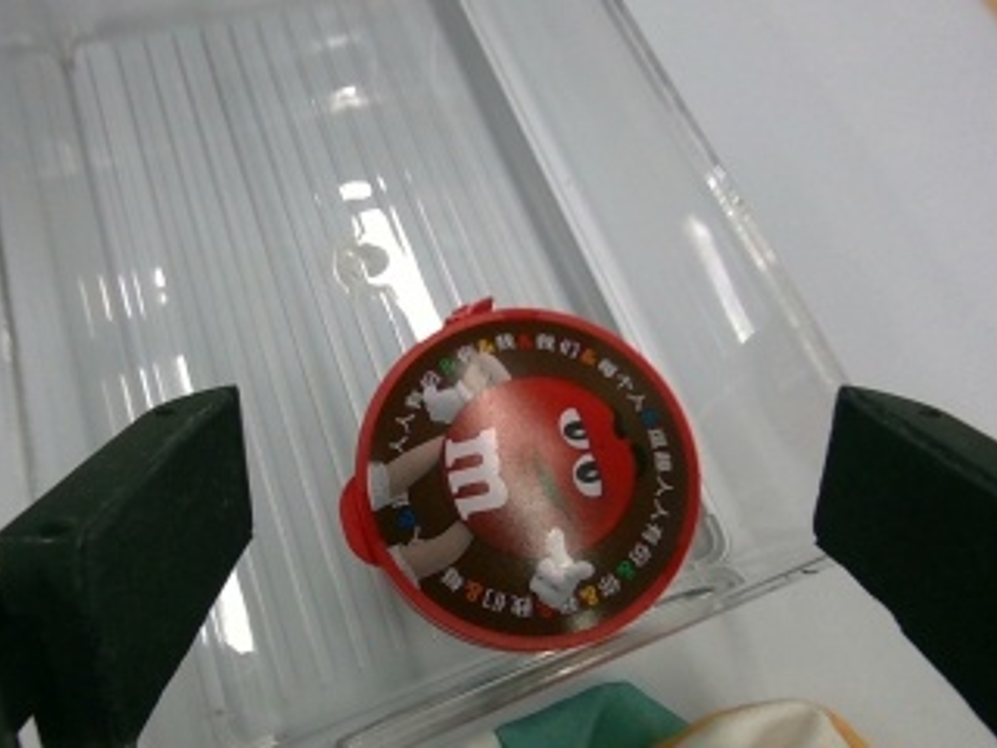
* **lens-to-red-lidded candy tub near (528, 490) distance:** 12 cm
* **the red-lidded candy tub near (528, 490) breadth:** 6 cm
